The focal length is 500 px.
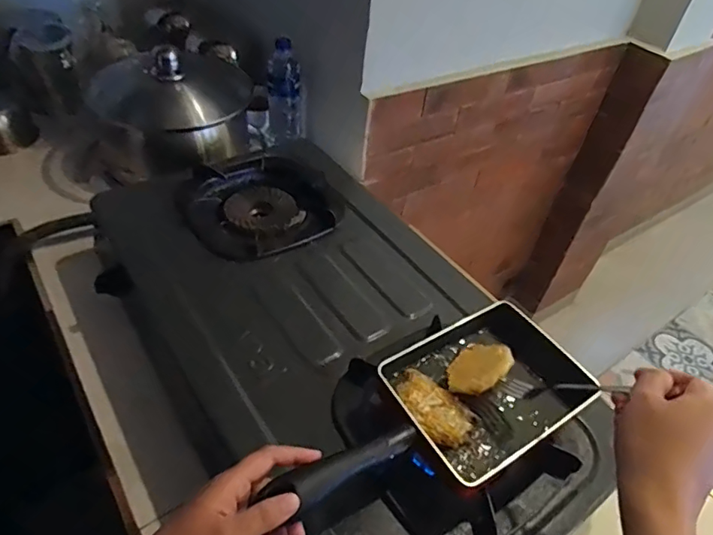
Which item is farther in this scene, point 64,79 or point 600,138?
point 600,138

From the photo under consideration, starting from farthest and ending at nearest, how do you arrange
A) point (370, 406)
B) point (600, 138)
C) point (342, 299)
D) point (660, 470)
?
point (600, 138) → point (342, 299) → point (370, 406) → point (660, 470)

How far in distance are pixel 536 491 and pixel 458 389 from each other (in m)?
0.121

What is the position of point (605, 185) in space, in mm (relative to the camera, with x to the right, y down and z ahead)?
(756, -250, 1518)

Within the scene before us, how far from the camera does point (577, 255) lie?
68.93 inches

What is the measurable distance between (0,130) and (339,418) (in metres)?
0.926

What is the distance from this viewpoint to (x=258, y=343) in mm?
552

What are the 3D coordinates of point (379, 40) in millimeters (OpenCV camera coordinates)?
(40, -396, 875)

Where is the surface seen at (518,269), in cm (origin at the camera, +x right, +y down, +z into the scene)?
(58.6, 0.7, 181.3)

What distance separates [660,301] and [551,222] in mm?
908

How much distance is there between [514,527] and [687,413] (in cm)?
20.4

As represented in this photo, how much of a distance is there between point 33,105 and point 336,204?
0.713 m

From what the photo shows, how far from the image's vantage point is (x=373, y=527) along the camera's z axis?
438 millimetres

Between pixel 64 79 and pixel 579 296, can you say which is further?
pixel 579 296

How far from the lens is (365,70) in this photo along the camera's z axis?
0.901 m

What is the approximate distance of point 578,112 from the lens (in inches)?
53.07

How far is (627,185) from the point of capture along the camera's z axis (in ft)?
5.320

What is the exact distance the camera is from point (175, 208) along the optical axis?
0.667m

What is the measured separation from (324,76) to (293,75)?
258 millimetres

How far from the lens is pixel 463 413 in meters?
0.478

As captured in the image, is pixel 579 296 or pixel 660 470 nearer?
pixel 660 470

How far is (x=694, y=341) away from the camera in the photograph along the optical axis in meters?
2.048

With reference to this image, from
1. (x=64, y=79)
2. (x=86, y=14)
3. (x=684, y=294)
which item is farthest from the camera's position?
(x=684, y=294)
